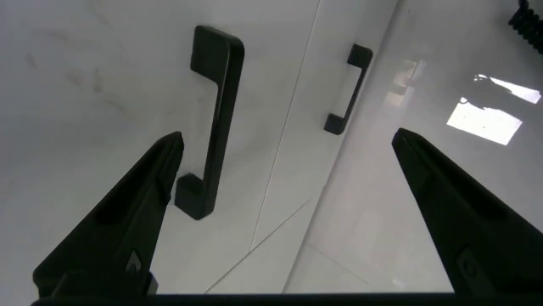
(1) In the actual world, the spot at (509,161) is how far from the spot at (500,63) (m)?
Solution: 0.142 m
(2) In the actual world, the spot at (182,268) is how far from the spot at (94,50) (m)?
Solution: 0.182 m
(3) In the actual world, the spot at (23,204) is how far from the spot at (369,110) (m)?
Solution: 0.479 m
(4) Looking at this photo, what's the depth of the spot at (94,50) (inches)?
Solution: 3.5 in
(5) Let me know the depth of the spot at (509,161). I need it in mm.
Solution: 405 mm
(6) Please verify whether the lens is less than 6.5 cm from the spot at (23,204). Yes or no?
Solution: no
